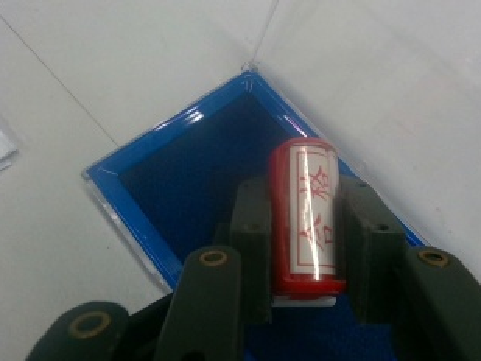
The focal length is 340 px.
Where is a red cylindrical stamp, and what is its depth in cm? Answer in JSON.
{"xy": [307, 266], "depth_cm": 8.3}
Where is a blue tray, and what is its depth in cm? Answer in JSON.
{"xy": [165, 182], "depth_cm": 13.1}
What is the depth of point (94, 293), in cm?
12.9
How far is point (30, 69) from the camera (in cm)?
16.2
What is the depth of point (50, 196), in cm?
14.0
